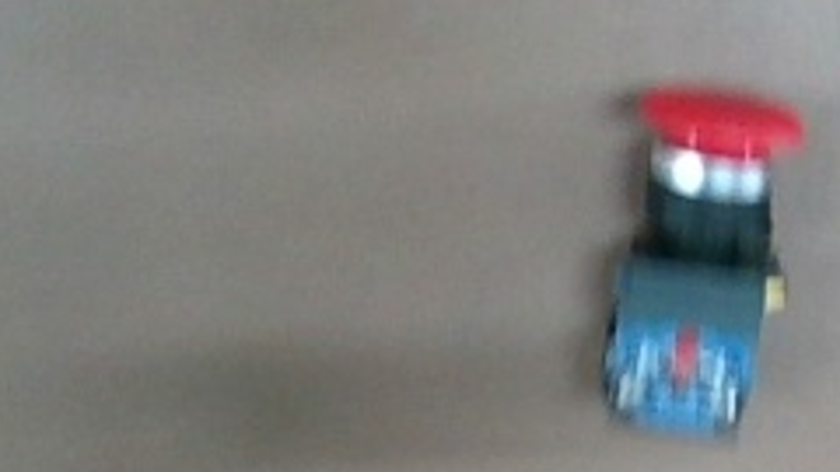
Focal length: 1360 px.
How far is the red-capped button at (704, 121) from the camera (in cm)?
30.2
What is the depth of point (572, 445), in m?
0.352
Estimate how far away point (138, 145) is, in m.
0.328
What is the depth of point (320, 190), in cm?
33.1
